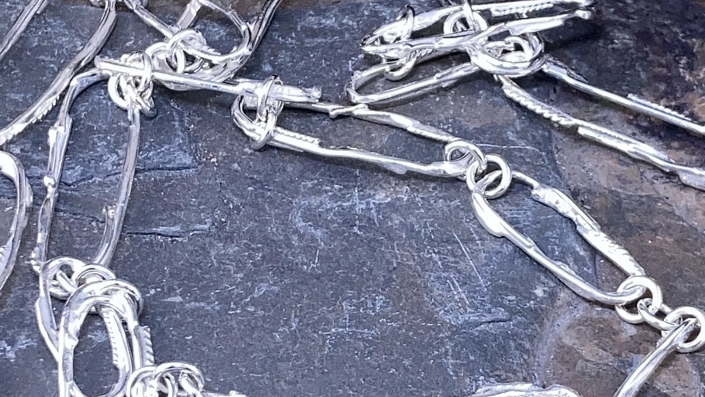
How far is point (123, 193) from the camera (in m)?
0.210
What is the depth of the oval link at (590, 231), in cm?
20.4
